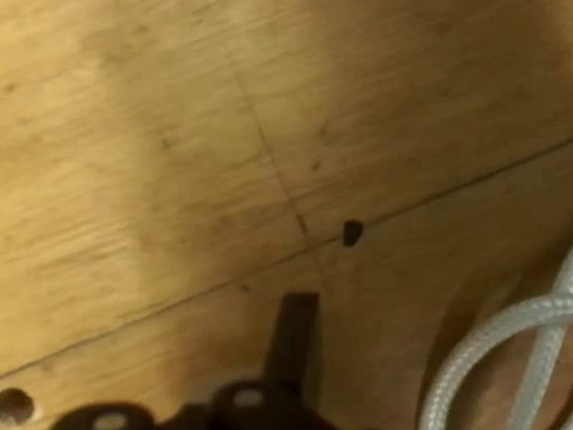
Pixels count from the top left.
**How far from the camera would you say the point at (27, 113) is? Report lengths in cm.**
Roughly 18.3 centimetres

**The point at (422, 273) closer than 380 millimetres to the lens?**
Yes

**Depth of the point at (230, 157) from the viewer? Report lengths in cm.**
Roughly 18.2 centimetres

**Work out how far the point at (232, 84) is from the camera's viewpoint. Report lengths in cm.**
Roughly 17.9 centimetres

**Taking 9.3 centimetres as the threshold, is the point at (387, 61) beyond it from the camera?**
Yes

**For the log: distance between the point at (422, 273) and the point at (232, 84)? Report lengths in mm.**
Roughly 63 millimetres

